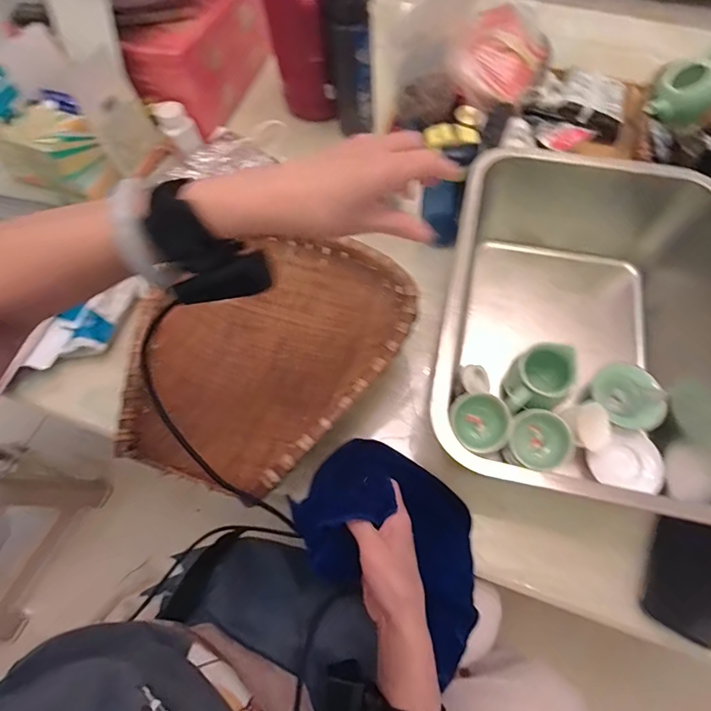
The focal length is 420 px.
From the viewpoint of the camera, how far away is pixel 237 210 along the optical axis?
259mm

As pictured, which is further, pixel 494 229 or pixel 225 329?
pixel 494 229

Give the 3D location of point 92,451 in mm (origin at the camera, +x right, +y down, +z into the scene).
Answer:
(-594, 217, 1012)

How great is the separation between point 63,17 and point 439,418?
79.1 centimetres

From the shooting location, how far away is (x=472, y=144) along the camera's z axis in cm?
49.0

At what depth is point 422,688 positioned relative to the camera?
12.93 inches

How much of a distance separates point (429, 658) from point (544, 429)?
0.25 meters

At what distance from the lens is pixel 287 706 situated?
1.342 feet

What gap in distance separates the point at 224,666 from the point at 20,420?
3.255ft

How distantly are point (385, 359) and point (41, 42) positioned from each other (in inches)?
27.09

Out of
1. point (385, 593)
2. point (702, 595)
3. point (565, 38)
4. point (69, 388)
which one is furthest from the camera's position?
point (565, 38)

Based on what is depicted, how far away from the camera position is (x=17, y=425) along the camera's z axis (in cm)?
106.9

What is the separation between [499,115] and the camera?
67.1cm

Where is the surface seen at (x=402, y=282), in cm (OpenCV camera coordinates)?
(5.6, -8.5, 48.1)

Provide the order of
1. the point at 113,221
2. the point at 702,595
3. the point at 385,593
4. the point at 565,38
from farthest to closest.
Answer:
the point at 565,38
the point at 702,595
the point at 385,593
the point at 113,221

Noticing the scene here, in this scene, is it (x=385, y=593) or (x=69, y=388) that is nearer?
(x=385, y=593)

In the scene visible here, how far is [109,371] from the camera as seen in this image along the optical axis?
0.57 meters

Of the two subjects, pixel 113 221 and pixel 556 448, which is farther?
pixel 556 448

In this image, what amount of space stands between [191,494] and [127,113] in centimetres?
76.5

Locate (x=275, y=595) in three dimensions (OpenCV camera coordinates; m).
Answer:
(-0.085, 0.260, 0.477)

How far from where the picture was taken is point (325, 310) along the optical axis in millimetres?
543

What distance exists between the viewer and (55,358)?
0.57m

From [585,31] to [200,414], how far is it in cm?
203.3
